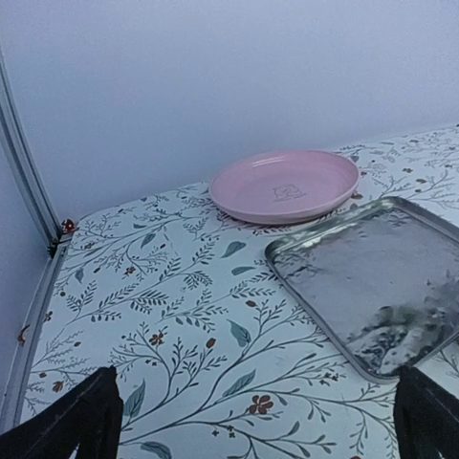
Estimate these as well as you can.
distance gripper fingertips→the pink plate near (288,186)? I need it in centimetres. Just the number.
36.6
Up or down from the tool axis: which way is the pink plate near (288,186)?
down
